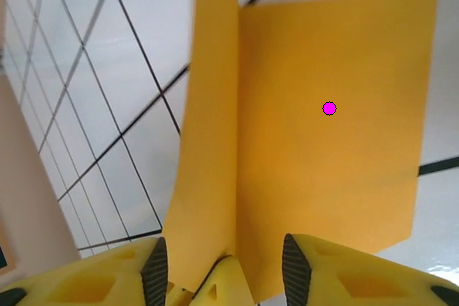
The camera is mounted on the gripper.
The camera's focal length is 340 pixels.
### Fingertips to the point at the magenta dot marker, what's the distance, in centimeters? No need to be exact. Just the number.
9

